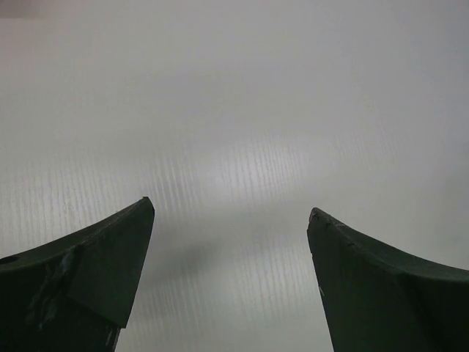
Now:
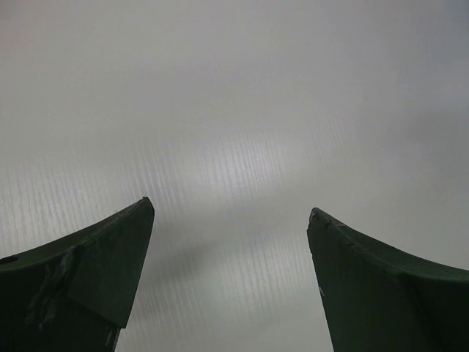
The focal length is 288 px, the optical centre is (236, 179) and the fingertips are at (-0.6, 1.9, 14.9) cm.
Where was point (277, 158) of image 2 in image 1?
[298, 163]
